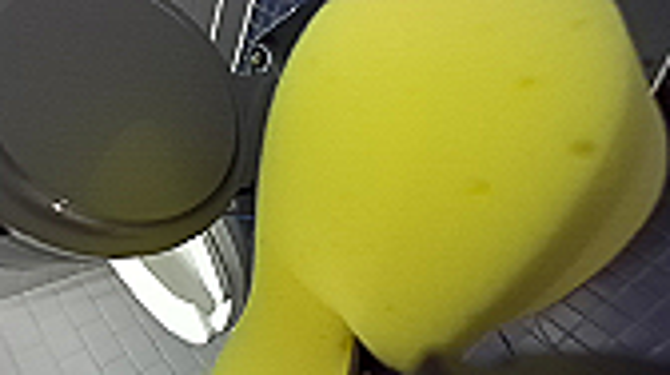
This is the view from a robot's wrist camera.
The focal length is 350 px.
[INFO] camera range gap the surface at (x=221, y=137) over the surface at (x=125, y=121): 3.1 cm
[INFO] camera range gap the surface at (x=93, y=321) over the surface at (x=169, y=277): 29.6 cm
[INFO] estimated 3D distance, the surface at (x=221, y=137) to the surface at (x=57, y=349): 127.6 cm
